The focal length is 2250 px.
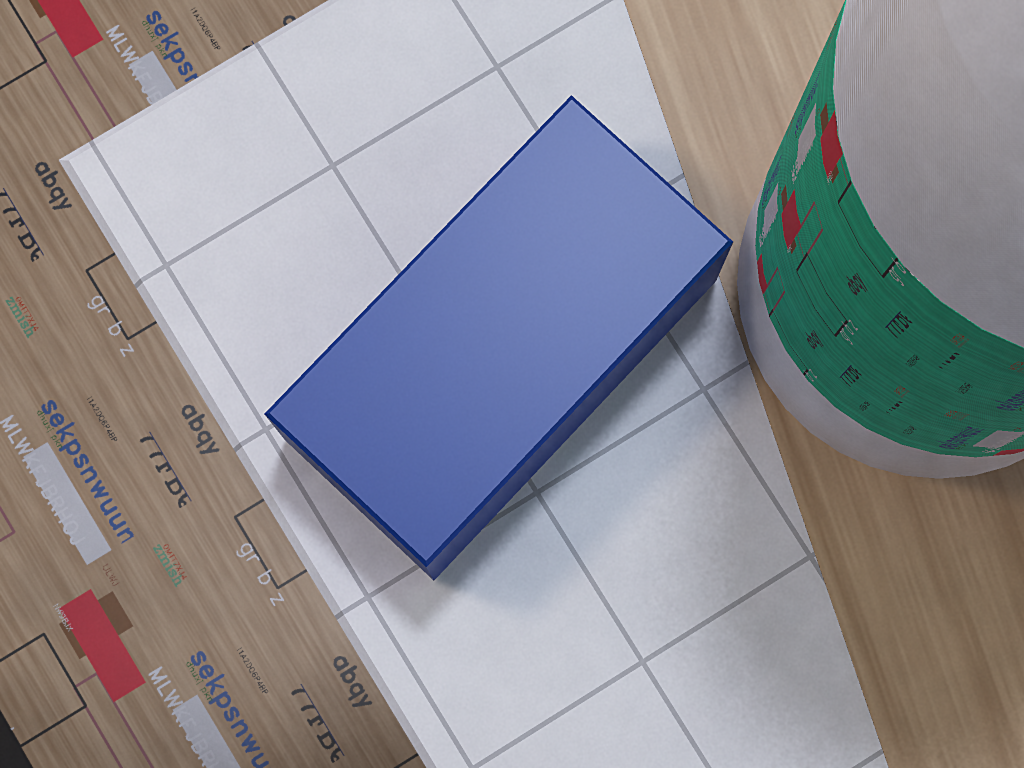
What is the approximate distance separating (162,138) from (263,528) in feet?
2.520

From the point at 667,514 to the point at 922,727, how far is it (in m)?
0.072

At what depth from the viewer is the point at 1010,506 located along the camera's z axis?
49.7 cm

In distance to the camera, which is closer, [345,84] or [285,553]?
[345,84]

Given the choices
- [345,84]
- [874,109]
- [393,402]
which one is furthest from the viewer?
[345,84]

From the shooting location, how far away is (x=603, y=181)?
46.4 cm

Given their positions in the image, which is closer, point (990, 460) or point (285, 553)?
point (990, 460)

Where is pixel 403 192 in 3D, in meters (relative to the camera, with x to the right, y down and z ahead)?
(-0.025, -0.043, 0.508)

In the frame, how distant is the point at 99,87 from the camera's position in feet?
4.275

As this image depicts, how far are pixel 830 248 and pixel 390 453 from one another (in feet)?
0.373

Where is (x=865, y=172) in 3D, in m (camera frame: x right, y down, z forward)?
(0.053, -0.032, 0.339)

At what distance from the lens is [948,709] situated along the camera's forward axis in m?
0.490

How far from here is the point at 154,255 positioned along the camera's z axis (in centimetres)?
50.6

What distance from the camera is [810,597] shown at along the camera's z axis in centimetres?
49.4

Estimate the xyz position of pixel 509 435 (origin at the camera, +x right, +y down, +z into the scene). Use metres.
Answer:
(-0.001, 0.010, 0.456)

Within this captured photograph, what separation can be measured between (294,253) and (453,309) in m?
0.061

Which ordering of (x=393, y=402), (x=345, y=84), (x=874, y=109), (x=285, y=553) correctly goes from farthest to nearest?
(x=285, y=553) > (x=345, y=84) > (x=393, y=402) > (x=874, y=109)

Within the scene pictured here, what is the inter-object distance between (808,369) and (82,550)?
0.868 meters

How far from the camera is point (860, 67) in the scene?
326mm

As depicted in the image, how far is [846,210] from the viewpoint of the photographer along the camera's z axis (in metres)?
0.360

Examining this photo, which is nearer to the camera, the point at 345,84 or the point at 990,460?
the point at 990,460

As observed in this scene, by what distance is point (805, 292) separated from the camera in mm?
418
